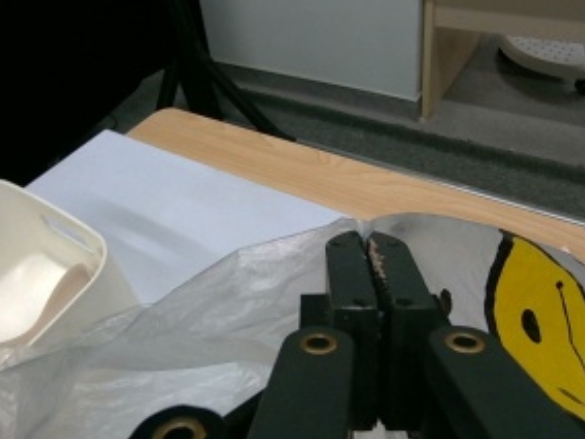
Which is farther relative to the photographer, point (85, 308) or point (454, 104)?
point (454, 104)

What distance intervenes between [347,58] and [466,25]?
0.418 m

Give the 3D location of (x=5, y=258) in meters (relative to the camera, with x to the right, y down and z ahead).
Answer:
(-0.274, 0.038, 0.442)

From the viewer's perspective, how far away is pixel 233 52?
72.39 inches

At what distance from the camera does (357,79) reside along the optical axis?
1.586 m

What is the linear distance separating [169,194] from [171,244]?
0.249ft

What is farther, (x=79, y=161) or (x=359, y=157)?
(x=359, y=157)

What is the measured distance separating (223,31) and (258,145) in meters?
1.401

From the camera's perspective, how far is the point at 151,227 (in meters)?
0.464

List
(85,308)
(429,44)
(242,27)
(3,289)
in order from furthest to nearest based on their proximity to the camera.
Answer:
1. (242,27)
2. (429,44)
3. (3,289)
4. (85,308)

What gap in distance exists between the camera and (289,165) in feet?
1.728

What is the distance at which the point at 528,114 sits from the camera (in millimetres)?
1448

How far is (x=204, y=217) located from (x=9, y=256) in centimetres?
18.8

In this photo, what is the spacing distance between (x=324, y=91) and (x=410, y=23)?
1.460 ft

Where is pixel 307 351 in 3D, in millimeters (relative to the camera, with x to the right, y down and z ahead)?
(2, 20, 67)

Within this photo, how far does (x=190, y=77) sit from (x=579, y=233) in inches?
55.46

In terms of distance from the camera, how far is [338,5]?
4.655ft

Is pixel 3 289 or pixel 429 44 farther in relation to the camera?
pixel 429 44

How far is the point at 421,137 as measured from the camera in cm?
146.4

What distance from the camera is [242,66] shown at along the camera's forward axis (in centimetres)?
186.4

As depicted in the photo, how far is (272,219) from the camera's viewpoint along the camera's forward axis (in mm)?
442

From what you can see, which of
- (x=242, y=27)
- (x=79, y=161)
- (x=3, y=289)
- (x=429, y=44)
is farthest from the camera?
(x=242, y=27)

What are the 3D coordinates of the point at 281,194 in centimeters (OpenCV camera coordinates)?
(-1.1, -2.5, 46.6)
